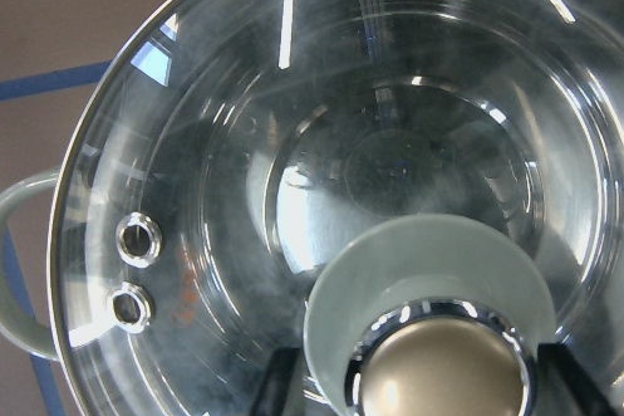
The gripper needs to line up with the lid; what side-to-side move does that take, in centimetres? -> Estimate: 7.9 cm to the right.
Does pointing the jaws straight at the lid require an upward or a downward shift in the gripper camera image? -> Up, in the camera frame.
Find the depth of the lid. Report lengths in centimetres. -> It's roughly 24.1 cm from the lens.
